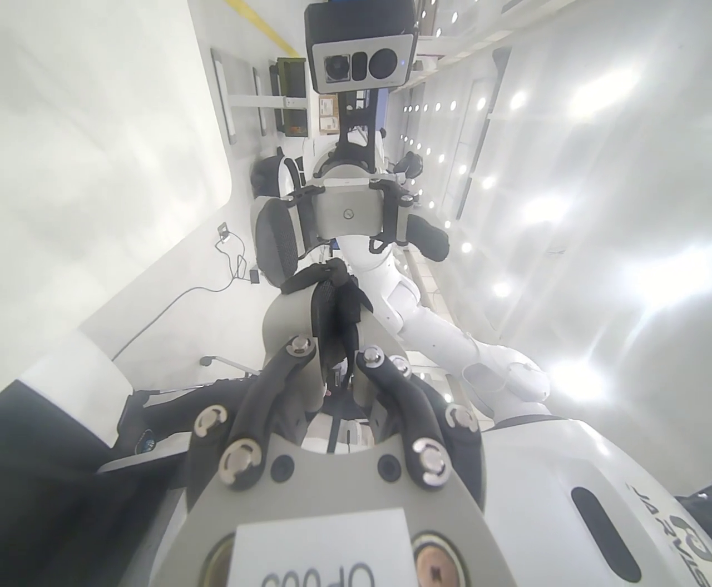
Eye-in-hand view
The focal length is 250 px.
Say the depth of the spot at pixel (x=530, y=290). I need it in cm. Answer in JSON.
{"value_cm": 418}
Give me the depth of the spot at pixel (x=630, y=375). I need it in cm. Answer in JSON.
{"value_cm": 296}
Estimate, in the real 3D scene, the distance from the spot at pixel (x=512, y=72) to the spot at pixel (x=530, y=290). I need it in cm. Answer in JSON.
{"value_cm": 385}
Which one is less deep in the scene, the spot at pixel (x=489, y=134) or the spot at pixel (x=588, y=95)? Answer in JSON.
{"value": "spot at pixel (x=588, y=95)"}
